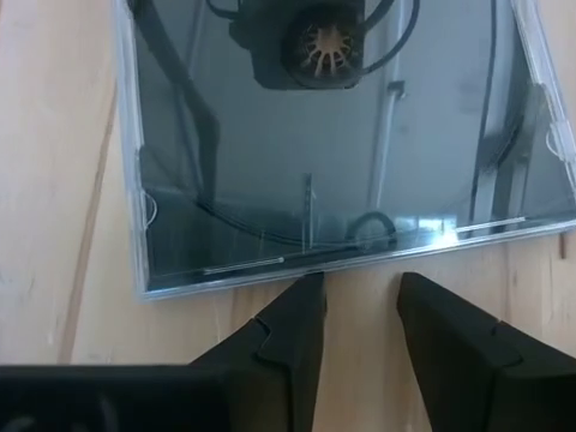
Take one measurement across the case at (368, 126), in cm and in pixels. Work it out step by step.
Actual span ≈ 11.7 cm
Endpoints: (123, 150), (564, 108)
Span in pixels = √((564 − 123)² + (150 − 108)²) = 443 px
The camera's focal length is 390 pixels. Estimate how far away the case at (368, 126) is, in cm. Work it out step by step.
Distance = focal length × actual span / span in pixels = 390 × 11.7 / 443 = 10.3 cm
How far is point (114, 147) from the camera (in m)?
0.103
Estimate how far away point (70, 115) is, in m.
0.104
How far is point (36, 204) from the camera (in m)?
0.101
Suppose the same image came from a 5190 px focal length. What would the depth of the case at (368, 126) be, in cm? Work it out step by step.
Distance = focal length × actual span / span in pixels = 5190 × 11.7 / 443 = 137.1 cm
